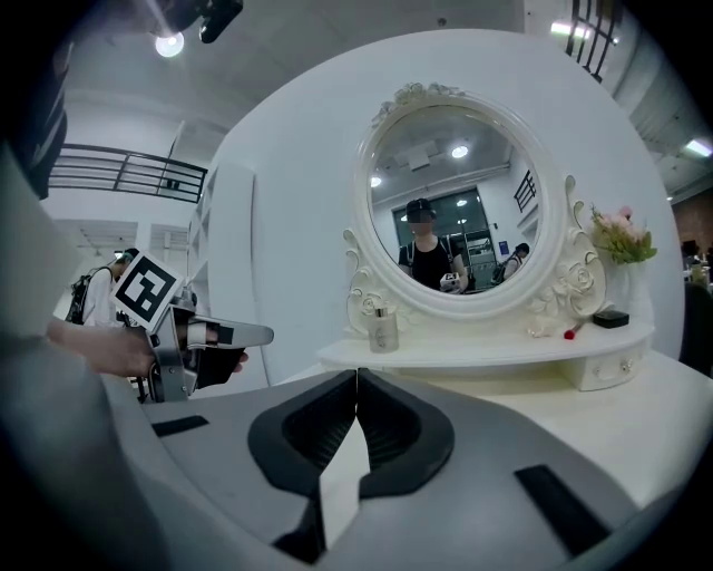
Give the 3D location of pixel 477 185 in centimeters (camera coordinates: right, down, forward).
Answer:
(30.0, -24.9, 33.2)

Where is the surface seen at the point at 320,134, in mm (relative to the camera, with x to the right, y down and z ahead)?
(-169, -687, 606)

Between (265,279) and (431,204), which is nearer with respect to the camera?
(431,204)

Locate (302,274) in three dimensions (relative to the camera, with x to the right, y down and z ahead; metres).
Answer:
(-0.219, -0.041, 0.651)

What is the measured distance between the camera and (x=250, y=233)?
872 millimetres

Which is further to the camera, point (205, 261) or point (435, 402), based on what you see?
point (205, 261)

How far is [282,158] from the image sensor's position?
75.1cm

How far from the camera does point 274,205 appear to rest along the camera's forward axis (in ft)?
2.512

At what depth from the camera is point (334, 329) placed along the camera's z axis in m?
0.574

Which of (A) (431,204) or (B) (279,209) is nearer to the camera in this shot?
(A) (431,204)

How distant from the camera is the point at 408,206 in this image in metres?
0.421

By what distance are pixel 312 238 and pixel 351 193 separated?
238 millimetres

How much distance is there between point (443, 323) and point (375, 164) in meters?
0.494

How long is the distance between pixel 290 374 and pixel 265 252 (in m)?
0.616

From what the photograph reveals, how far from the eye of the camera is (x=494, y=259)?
12.60 inches

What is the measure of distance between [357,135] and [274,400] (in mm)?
756

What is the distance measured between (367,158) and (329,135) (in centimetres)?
33.1

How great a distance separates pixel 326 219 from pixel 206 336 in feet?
1.759

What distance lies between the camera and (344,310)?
0.549 meters

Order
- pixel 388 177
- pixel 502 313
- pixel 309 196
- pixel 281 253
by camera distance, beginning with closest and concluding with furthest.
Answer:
pixel 502 313 → pixel 388 177 → pixel 309 196 → pixel 281 253

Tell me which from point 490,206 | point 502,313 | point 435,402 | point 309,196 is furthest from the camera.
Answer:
point 309,196

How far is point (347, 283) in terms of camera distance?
54.4 cm

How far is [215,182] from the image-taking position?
698 mm
